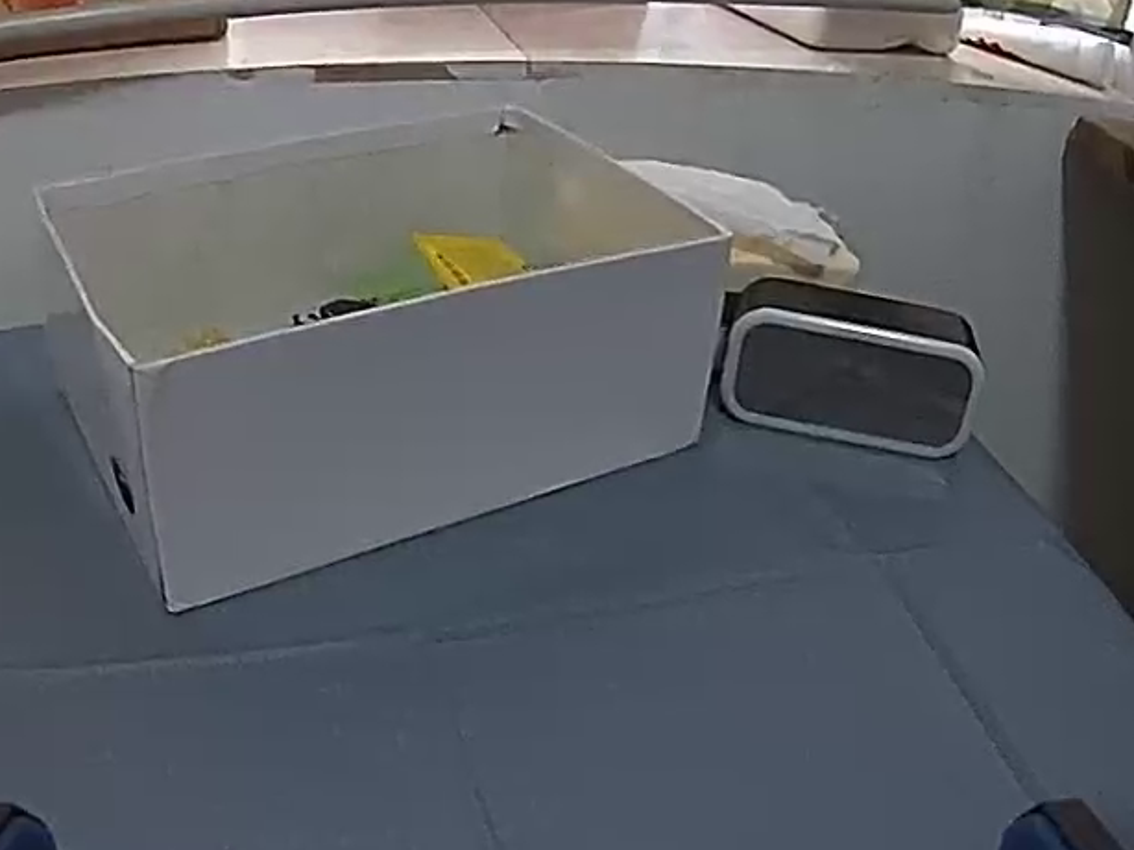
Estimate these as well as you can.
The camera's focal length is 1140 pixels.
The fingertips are 222 mm off the table.
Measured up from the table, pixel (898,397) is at 34 mm.
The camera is 327 mm above the table.
